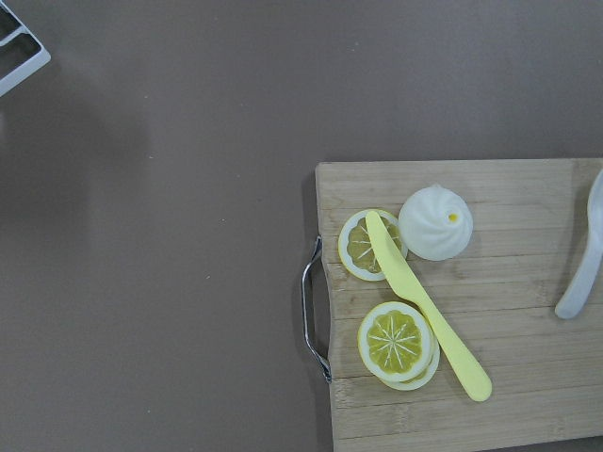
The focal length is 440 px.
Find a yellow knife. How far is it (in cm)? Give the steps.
Location: (472, 376)
Edges: (366, 224), (485, 399)
Apparent span = sqrt((485 - 366)^2 + (399 - 224)^2) = 212 px
True span: about 16.8 cm
Depth = focal length * true span / apparent span = 440 * 16.8 / 212 = 34.9 cm
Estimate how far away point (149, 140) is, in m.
0.362
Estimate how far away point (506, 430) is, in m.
0.353
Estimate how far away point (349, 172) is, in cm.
36.8
